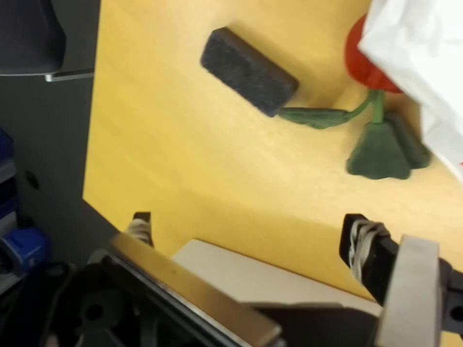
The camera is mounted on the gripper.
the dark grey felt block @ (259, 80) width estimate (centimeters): 5
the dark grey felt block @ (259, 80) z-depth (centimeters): 43
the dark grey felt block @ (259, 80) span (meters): 0.12
